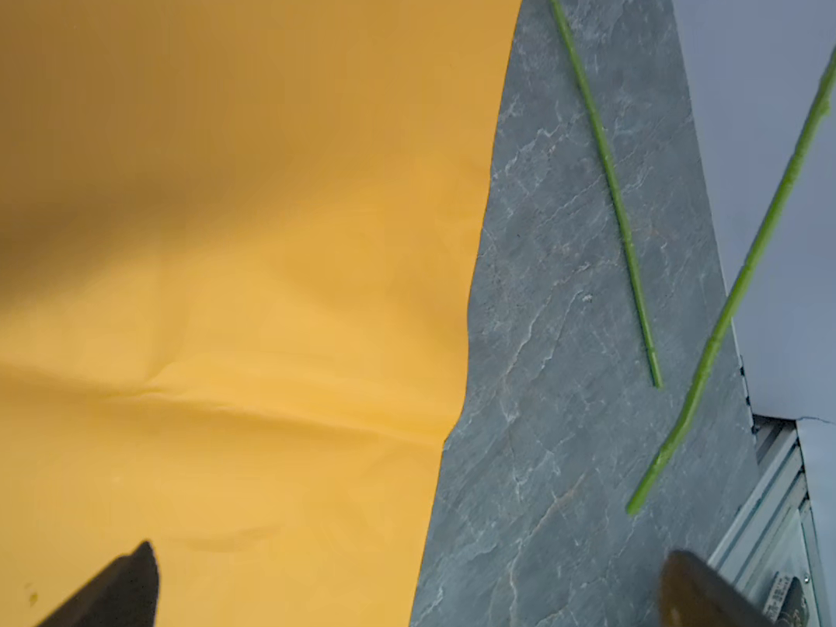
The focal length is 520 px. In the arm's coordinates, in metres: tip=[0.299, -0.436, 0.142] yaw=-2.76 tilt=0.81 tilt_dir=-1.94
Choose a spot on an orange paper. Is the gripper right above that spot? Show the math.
Orange paper: pixel (43, 194)
Going straight down, the gripper lands at: (193, 464)
Offset right in the image ≈ -0.051 m
Offset up in the image ≈ 0.086 m
Image right, in the arm's axes = (cos(yaw), sin(yaw)) = (cos(-2.76), sin(-2.76)) = (-0.928, -0.372)
Image up, in the arm's axes = (-sin(yaw), cos(yaw)) = (0.372, -0.928)
Move = offset right × image right + offset up × image up = -0.051 × (-0.928, -0.372) + 0.086 × (0.372, -0.928) = (0.079, -0.061) m
Goal = tip + move = (0.299, -0.436) + (0.079, -0.061) = (0.378, -0.497) m
Length of the move = √(0.079² + (-0.061)²) = 0.100 m
Lined up (within 0.02 m)? 0.100 ≥ 0.02, so no
